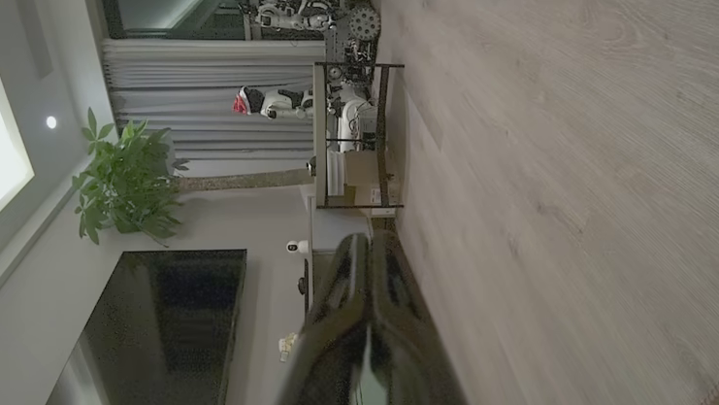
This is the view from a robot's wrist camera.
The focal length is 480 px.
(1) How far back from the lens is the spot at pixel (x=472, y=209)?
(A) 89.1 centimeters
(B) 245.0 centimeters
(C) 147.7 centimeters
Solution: (C)
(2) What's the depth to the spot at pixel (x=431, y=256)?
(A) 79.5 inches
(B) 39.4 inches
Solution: (A)
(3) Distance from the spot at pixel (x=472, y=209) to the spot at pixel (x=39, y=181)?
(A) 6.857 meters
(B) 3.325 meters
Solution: (B)
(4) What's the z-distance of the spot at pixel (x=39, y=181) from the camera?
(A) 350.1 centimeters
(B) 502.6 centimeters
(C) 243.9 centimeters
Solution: (A)
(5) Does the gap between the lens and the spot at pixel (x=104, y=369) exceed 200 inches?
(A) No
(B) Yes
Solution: (A)
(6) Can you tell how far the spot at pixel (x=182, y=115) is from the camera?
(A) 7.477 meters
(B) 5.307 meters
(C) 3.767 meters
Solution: (C)
